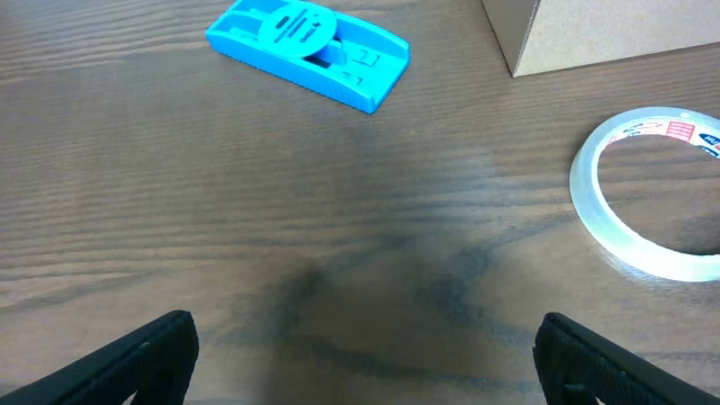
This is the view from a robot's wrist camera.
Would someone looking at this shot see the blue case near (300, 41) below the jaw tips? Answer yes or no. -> no
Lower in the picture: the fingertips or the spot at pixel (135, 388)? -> the spot at pixel (135, 388)
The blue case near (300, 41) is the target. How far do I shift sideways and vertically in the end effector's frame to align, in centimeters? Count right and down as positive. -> -4.0, -6.2
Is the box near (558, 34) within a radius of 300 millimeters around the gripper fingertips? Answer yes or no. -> yes
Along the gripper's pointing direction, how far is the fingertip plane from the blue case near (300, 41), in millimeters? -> 187
